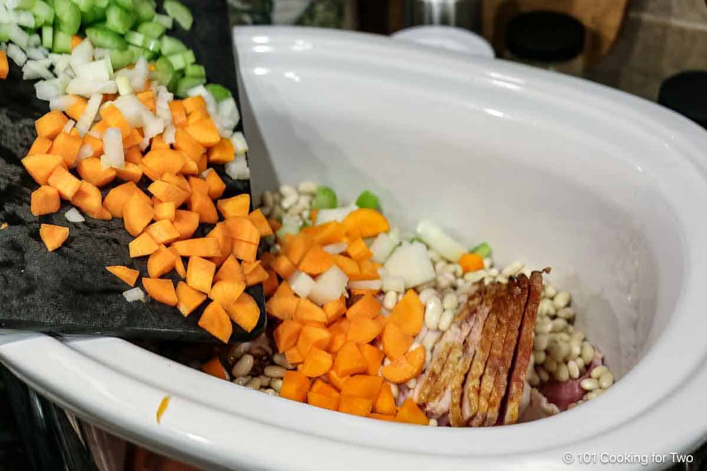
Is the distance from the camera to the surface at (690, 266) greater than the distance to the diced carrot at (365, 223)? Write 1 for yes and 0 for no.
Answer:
0
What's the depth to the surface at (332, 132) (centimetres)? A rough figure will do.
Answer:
Close to 63 cm.
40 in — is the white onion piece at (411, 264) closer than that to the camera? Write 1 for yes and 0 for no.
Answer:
1
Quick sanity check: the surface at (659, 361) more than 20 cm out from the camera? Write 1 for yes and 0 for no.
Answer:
1
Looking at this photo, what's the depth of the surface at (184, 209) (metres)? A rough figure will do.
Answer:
It's 0.53 m away.
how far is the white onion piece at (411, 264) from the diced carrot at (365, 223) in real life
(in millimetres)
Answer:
Approximately 36 mm.
